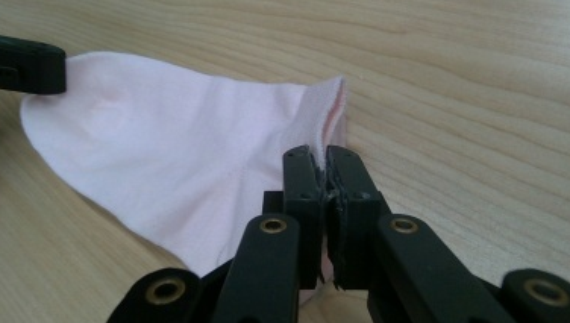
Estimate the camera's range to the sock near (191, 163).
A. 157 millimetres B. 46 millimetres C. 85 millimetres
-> A
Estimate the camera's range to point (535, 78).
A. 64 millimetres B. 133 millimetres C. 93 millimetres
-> B
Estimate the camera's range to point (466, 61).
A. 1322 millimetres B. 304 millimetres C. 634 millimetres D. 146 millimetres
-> D
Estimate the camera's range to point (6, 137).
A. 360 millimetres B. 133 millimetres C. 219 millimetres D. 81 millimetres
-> C
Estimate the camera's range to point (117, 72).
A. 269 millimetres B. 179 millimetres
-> B
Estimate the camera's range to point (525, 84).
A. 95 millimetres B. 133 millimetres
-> B
